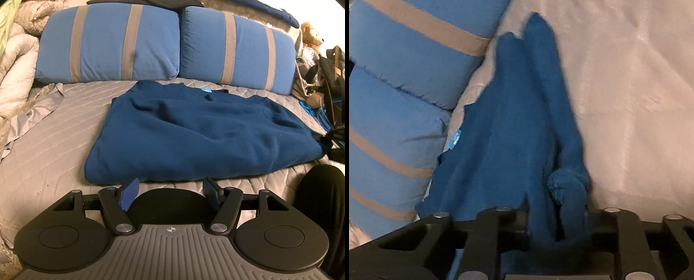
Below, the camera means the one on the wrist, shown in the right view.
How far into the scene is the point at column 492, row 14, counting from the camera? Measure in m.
Estimated at 0.450 m.
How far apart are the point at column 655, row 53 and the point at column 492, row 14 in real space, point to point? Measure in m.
Approximately 0.366 m.
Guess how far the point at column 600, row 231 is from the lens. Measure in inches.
3.4 in or so.
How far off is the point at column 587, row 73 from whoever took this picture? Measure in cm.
About 20.2 cm.
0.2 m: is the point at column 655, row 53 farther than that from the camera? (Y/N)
N
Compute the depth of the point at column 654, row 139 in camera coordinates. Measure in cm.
Roughly 13.6 cm from the viewpoint.
